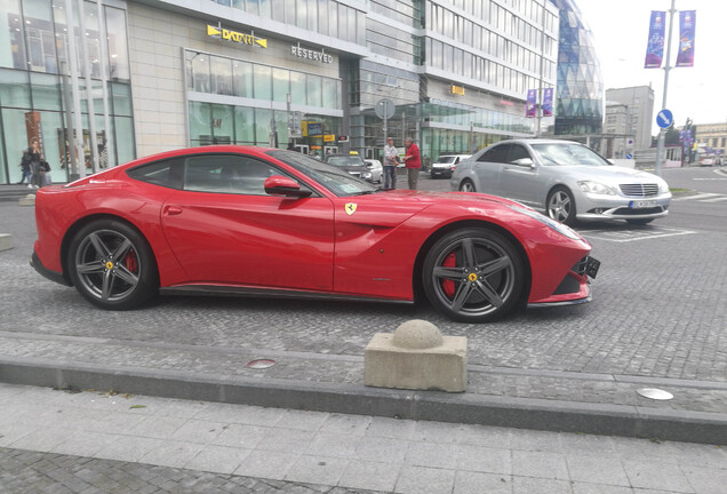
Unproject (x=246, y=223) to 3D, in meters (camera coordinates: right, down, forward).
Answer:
(-0.90, -0.18, 4.16)

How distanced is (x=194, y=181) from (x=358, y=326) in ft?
5.96

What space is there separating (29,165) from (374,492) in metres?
24.7

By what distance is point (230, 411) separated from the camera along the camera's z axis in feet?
9.33

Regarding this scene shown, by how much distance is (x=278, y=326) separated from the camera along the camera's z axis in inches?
159

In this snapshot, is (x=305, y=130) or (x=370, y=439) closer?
(x=370, y=439)

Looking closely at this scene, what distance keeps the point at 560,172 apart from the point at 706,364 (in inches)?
259

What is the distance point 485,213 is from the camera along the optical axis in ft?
12.8

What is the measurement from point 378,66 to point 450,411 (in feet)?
146

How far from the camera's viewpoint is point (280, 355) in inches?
131

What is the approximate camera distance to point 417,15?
4900 cm

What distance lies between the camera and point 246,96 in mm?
32844

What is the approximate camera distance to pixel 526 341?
360 cm

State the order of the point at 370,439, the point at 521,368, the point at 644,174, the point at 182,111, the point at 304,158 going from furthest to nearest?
the point at 182,111, the point at 644,174, the point at 304,158, the point at 521,368, the point at 370,439

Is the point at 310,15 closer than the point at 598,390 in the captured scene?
No

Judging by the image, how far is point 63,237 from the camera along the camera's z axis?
14.9ft

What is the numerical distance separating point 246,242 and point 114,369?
4.55ft

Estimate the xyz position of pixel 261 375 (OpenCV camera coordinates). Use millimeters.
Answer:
(-570, 717, 3012)

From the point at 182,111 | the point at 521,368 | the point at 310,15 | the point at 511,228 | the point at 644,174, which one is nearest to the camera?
the point at 521,368

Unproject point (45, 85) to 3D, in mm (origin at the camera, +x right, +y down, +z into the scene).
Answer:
(-14075, -7151, 23891)

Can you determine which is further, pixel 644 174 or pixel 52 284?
pixel 644 174

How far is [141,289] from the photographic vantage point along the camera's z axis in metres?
4.41

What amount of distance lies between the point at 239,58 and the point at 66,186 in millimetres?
30110
